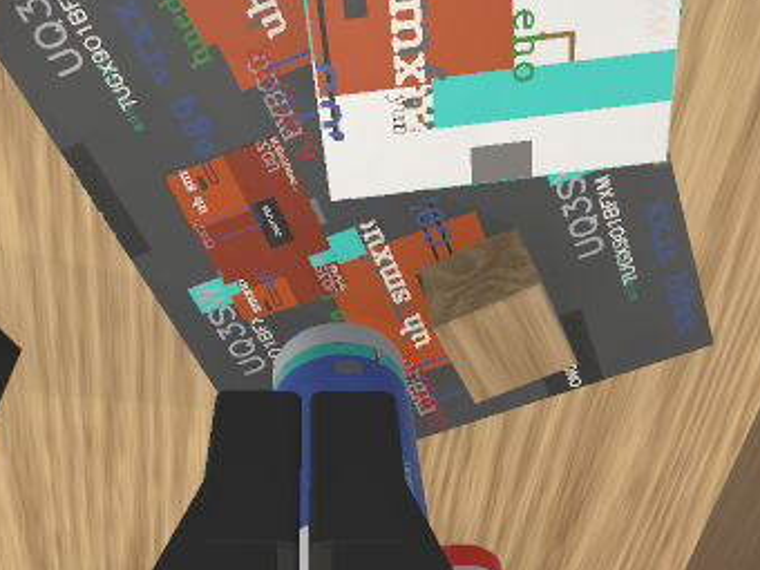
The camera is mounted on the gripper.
How far to the side of the end effector does the card lie in centimeters?
2.6 to the left
What's the forward offset of the card from the fingertips along the tool axis in centimeters? Digits only.
25.4
The block at (495, 316) - right of the hand or not?
Yes
Please report the distance between the lens and the block at (495, 316). [centimeters] Digits only.
36.3
